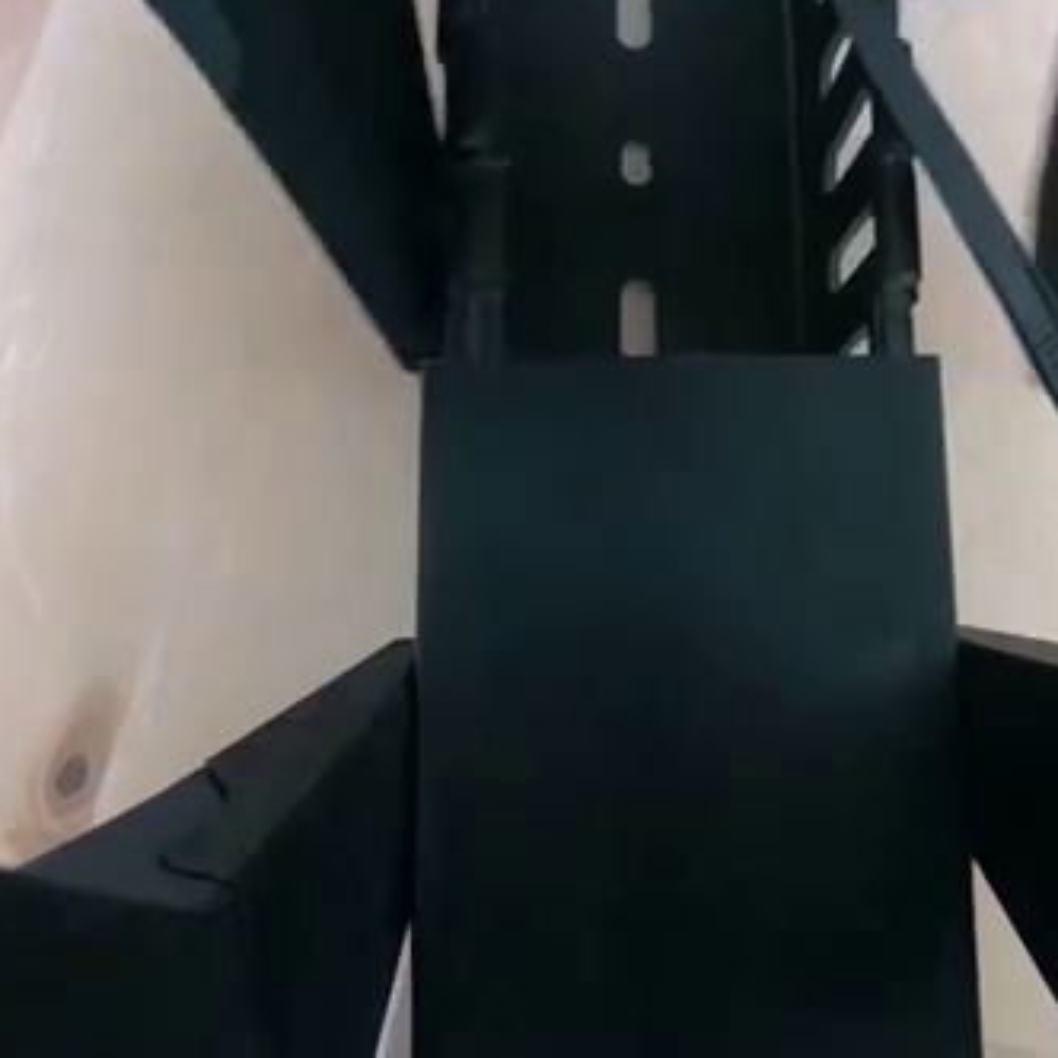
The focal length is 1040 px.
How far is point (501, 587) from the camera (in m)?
0.092
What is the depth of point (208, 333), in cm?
14.8
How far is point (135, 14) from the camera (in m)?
0.155
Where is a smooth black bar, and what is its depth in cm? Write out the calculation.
Position in the image: (693, 884)
Opposite edges: (423, 708), (952, 705)
Size in pixels = √((952 - 423)² + (708 - 705)²) = 529 px
True size ≈ 4.7 cm
Depth = focal length · true size / size in pixels = 1040 · 4.7 / 529 = 9.2 cm
